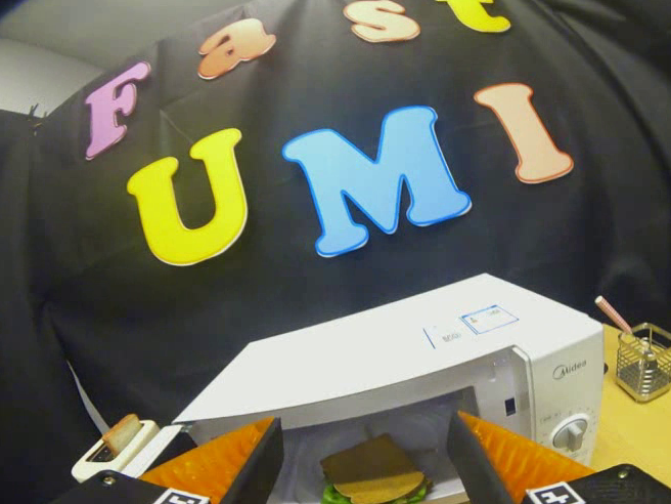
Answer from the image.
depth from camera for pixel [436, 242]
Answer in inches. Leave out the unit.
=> 26.0
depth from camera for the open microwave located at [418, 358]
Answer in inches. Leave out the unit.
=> 9.7
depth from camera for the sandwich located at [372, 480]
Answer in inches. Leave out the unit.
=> 10.4
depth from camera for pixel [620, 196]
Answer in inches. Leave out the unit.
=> 21.6
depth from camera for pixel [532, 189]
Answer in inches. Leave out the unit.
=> 24.6
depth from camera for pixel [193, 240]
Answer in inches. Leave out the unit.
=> 28.0
